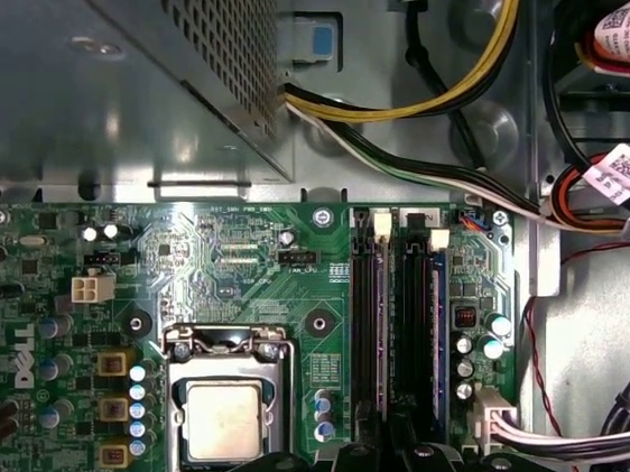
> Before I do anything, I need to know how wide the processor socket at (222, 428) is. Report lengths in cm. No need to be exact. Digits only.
3
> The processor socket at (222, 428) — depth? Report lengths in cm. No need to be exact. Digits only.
18
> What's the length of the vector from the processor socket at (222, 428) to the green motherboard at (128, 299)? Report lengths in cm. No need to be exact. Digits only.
7
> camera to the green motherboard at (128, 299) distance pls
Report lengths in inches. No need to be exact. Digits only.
7
